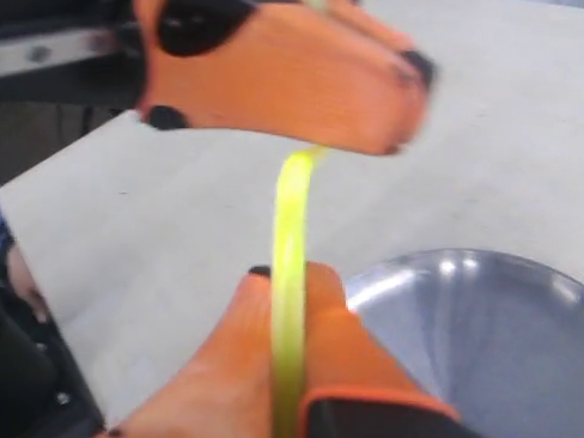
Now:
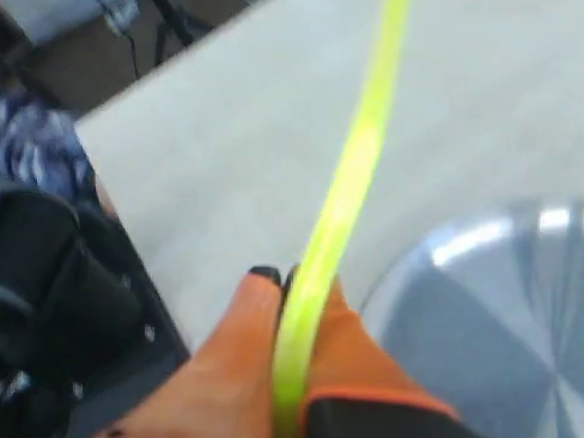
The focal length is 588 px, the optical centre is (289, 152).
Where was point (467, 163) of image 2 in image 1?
[374, 223]
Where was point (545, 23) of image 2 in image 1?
[440, 101]
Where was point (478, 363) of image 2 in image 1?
hidden
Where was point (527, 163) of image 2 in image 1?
[425, 222]
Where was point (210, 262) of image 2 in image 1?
[129, 324]
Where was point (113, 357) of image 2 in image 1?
[24, 422]
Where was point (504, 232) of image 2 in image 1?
[405, 284]
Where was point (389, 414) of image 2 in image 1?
on the gripper
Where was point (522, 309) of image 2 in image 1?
[420, 353]
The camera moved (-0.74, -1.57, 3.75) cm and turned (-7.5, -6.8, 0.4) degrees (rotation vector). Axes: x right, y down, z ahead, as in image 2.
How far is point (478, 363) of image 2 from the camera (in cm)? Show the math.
Same point in image 1: hidden, so can't triangulate
Depth ≈ 38.5 cm
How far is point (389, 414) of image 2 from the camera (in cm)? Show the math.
Same point in image 1: it moves with the camera, so can't triangulate
Depth ≈ 6.8 cm
